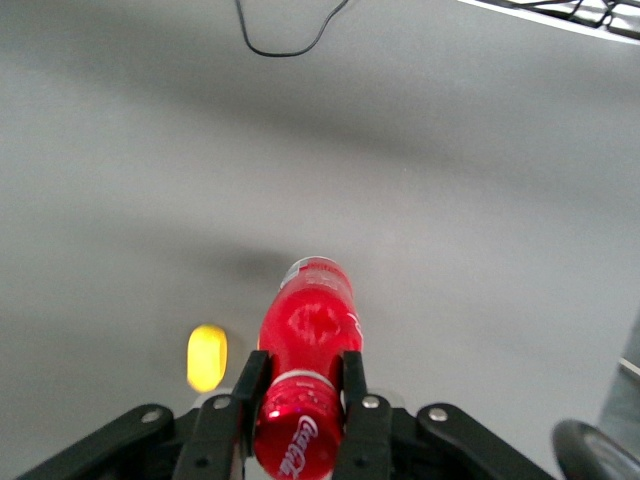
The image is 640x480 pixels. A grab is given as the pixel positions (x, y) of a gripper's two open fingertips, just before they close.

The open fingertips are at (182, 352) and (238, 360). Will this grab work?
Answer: Yes

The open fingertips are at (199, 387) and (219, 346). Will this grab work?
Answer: No

